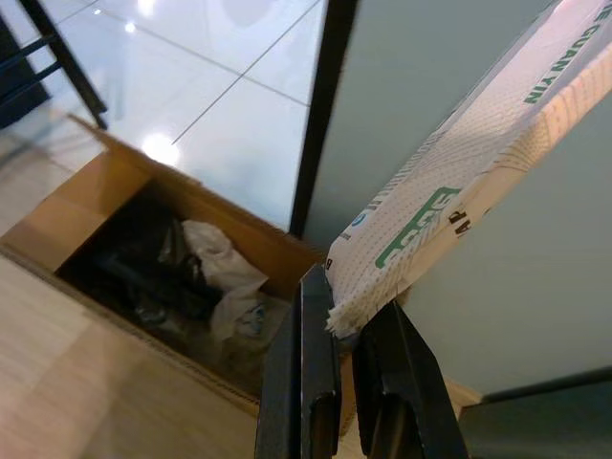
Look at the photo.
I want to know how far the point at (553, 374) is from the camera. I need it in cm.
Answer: Its depth is about 52.7 cm.
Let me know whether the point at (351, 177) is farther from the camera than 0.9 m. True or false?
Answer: False.
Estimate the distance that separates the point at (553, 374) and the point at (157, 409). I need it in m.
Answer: I'd say 0.620 m.
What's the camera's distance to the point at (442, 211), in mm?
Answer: Roughly 67 mm.
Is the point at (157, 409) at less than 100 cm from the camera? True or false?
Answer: True.
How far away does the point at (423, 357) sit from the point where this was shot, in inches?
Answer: About 2.8 in.
